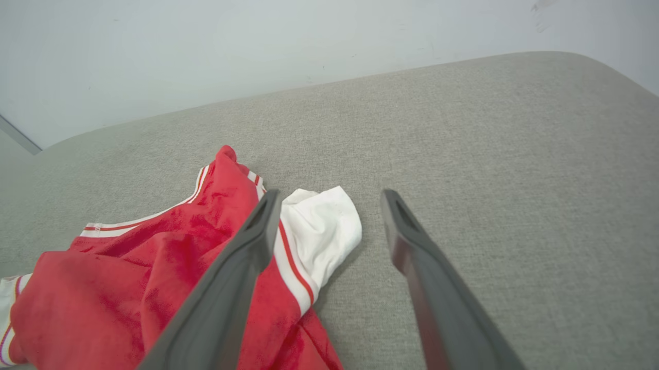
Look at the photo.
[request] I'd like the distance from the camera to the spot at 333,225. (in m) Leave out the unit.
[reply] 0.183
[request] Estimate the distance from the camera to the spot at 604,75. (in m) Leave out the unit.
[reply] 0.290
[request] Who is nearer to the camera, the spot at 161,165 or the spot at 594,44?
[reply] spot at 161,165
[request] Estimate depth: the spot at 486,61. (in m) Leave out the unit.
[reply] 0.362
[request] Which is nearer to us in this shot, the spot at 344,34 or the spot at 225,312?
[reply] spot at 225,312
